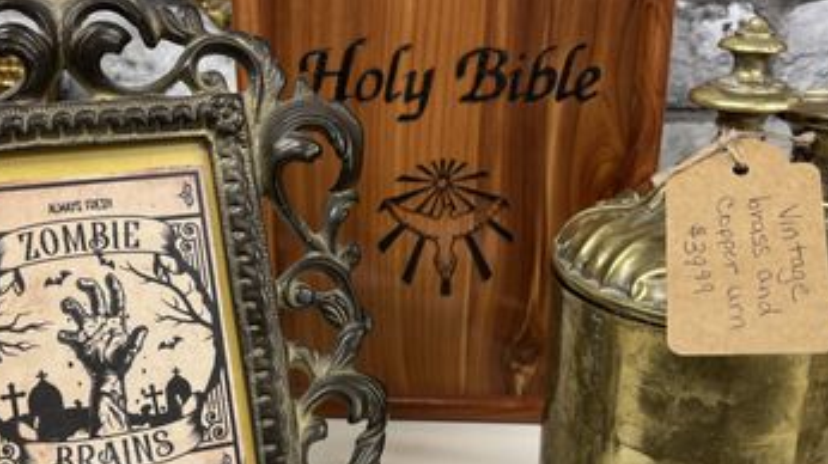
Prompt: Can you measure the wood grain panel seen at (482, 82) to the kraft price tag seen at (747, 254)?
Options: 101 millimeters | 174 millimeters | 521 millimeters | 301 millimeters
Response: 174 millimeters

Prompt: I need the depth offset of the wood grain panel seen at (482, 82) relative to the kraft price tag seen at (747, 254), please.
Options: 141 millimeters | 258 millimeters | 859 millimeters | 471 millimeters
Response: 141 millimeters

Prompt: Can you tell if the vintage paper card seen at (96, 350) is more than 300 millimeters away from the camera?
Options: Yes | No
Response: Yes

Prompt: Give the depth of the surface at (640, 132) relative to the camera.
Options: 959 millimeters | 620 millimeters
Response: 620 millimeters

Prompt: Where along the depth axis is the surface at (443, 132), counting from the camera?
Options: 627 millimeters | 1026 millimeters
Response: 627 millimeters

Prompt: How far apart are the vintage paper card seen at (96, 350) and the small framed artwork seen at (80, 338) in real space, point to point, in millimeters? Roughly is fine.
Response: 7 millimeters

